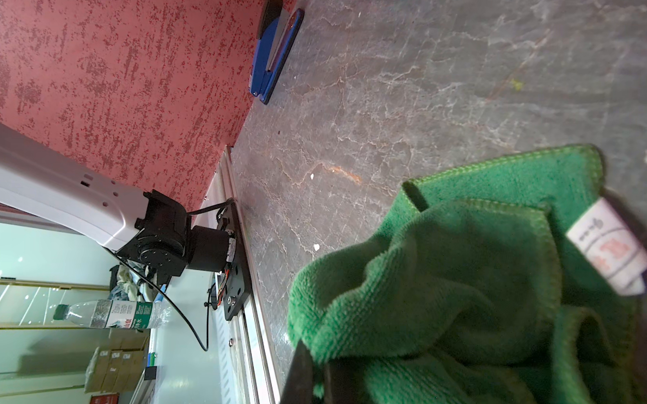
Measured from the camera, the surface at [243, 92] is 605 mm away.
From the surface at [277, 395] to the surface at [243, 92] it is 558 mm.
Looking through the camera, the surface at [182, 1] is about 482 mm away.
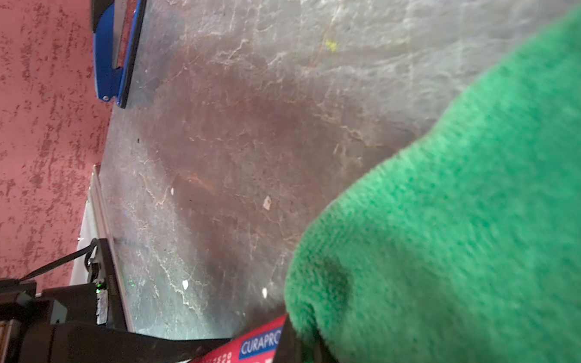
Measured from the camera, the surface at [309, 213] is 137 mm away.
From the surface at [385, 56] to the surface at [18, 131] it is 639 mm.
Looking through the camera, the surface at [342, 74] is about 127 mm away.
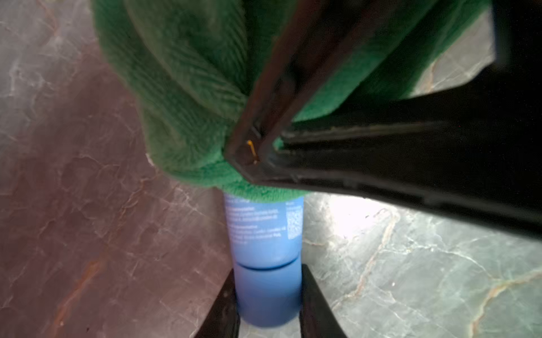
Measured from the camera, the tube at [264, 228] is 71 mm away.
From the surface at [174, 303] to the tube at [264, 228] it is 76 mm.
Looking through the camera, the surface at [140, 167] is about 96 mm away.
